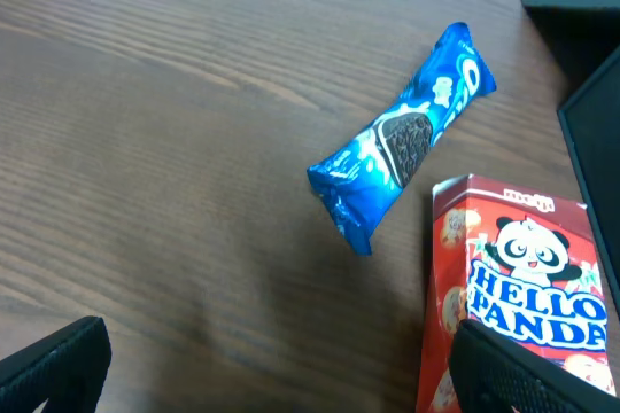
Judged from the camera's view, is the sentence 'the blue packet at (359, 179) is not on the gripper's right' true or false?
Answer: False.
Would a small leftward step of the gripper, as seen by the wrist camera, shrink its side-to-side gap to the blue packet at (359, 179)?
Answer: No.
